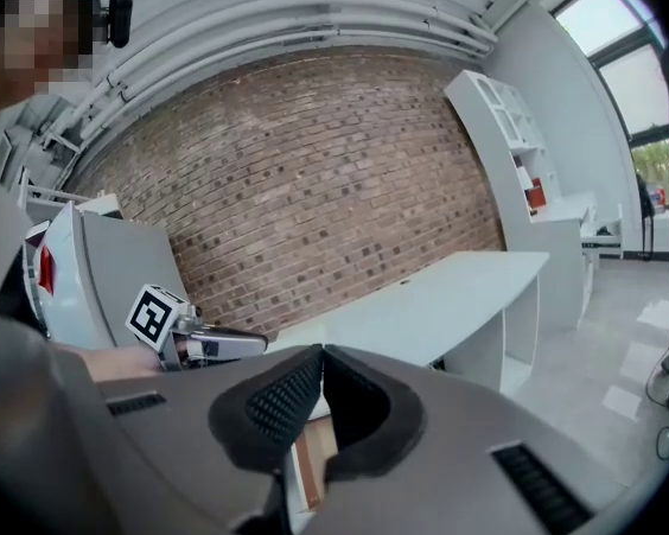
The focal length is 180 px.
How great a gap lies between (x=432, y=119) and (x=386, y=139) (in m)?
0.479

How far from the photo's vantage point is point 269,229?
34.01 inches

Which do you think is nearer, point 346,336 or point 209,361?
point 209,361

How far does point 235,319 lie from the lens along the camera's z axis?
0.878 metres

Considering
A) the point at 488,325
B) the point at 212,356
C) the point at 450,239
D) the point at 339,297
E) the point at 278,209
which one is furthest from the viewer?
the point at 450,239

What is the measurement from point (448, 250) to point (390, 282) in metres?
0.463

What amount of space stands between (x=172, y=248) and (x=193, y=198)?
30.6 cm

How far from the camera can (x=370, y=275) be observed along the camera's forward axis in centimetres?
97.2

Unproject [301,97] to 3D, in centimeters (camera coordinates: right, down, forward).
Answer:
(-19.0, -102.3, 80.7)

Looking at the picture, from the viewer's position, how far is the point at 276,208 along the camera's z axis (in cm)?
85.9

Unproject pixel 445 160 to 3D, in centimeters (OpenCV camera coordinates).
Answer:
(76.3, -71.4, 98.8)

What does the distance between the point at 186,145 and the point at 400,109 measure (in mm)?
1377

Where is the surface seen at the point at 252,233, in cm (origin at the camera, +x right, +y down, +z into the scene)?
(-42.3, -17.4, 85.1)

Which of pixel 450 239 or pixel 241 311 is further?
pixel 450 239

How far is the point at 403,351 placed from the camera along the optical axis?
45.6 centimetres

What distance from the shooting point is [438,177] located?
0.988m

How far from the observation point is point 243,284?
0.869m

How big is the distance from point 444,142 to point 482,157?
0.308 metres

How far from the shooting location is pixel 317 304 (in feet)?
3.084

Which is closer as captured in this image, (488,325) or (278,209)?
(488,325)

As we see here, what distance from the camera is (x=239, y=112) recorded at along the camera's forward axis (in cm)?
75.7

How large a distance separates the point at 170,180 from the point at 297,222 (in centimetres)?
81.8

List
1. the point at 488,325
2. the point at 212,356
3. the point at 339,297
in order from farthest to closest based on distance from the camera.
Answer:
1. the point at 339,297
2. the point at 488,325
3. the point at 212,356
